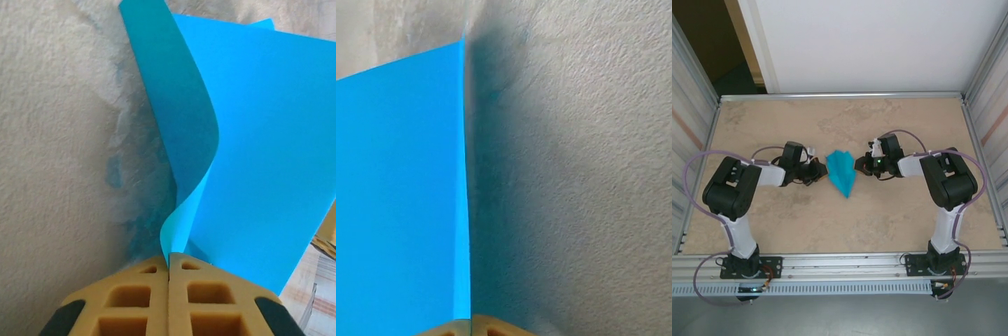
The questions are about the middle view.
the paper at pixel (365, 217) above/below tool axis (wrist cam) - Up by 17mm.
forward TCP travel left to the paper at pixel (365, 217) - 33mm.
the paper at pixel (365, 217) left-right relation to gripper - Left.
